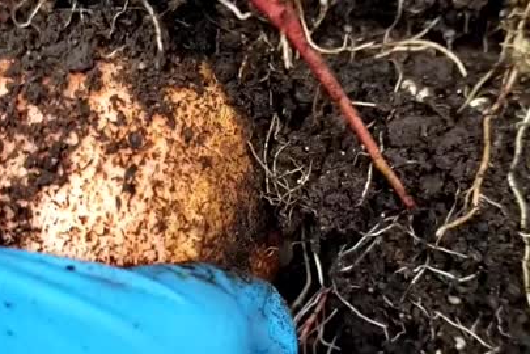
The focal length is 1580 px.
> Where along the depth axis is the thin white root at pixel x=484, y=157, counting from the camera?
It's 34.5 centimeters away.
